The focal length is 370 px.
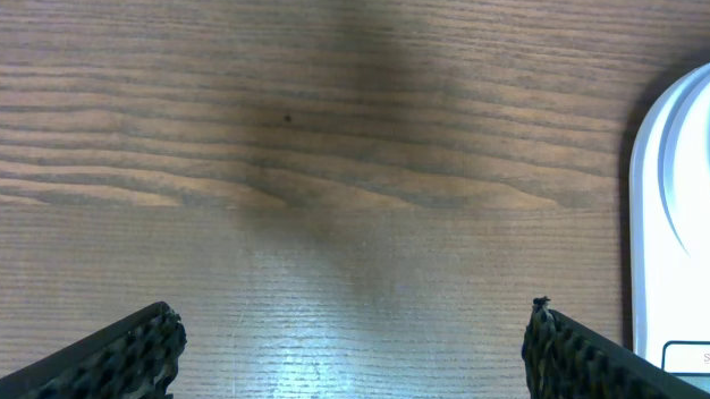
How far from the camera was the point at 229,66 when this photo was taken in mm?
220

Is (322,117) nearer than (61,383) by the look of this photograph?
No

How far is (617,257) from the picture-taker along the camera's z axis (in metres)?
0.218

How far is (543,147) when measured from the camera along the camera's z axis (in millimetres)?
222

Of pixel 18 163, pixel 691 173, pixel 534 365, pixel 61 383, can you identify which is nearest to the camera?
pixel 61 383

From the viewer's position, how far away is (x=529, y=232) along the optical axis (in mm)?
217

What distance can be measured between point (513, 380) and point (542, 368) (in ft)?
0.457

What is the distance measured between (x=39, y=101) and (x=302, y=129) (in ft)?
0.507

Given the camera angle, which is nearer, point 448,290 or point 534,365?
point 534,365

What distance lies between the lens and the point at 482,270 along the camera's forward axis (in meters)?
0.214

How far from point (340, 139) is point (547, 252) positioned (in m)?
0.139

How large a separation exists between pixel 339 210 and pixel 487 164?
92 mm

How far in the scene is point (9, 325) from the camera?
20.3 cm

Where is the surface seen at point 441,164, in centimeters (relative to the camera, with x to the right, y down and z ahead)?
(5.1, -2.1, 21.9)

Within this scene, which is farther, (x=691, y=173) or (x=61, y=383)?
(x=691, y=173)

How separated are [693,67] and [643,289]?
5.83 inches

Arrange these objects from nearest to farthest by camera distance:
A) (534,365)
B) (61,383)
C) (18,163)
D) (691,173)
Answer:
(61,383), (534,365), (691,173), (18,163)

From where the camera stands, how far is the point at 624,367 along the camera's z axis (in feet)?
0.216

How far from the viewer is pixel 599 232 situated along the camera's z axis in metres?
0.219

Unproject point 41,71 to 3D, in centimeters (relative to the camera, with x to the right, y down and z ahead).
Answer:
(-18.5, -7.5, 21.6)

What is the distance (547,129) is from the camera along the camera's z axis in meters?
0.223

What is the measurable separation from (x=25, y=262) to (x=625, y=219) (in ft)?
1.148

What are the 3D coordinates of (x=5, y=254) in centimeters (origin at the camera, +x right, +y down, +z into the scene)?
(-19.7, 3.1, 20.6)
